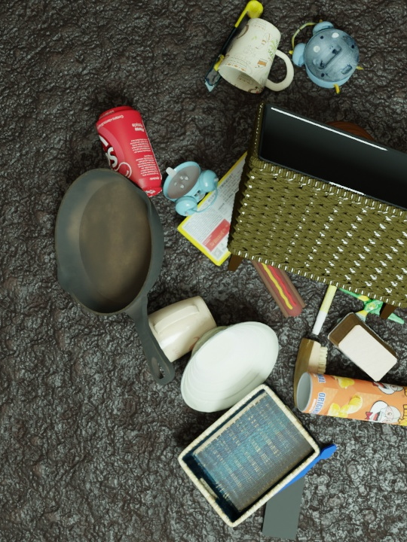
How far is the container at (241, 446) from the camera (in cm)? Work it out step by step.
Edges: (202, 495), (294, 415)
Physical span across the view ≈ 19.5 cm
Span in pixels = √((294 - 202)² + (495 - 415)²) = 122 px
Focal length ≈ 690 px
Distance from the camera = focal length × physical span / span in pixels = 690 × 19.5 / 122 = 110.3 cm
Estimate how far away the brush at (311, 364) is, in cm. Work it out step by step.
Edges: (305, 337), (295, 402)
Physical span across the view ≈ 10.8 cm
Span in pixels = √((305 - 295)² + (402 - 337)²) = 66 px
Distance from the camera = focal length × physical span / span in pixels = 690 × 10.8 / 66 = 112.9 cm
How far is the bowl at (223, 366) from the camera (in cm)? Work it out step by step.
Edges: (183, 400), (274, 331)
Physical span across the view ≈ 18.3 cm
Span in pixels = √((274 - 183)² + (400 - 331)²) = 114 px
Distance from the camera = focal length × physical span / span in pixels = 690 × 18.3 / 114 = 110.8 cm
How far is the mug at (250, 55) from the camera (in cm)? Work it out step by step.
Edges: (275, 26), (240, 89)
Physical span across the view ≈ 11.9 cm
Span in pixels = √((275 - 240)² + (89 - 26)²) = 72 px
Distance from the camera = focal length × physical span / span in pixels = 690 × 11.9 / 72 = 114.0 cm
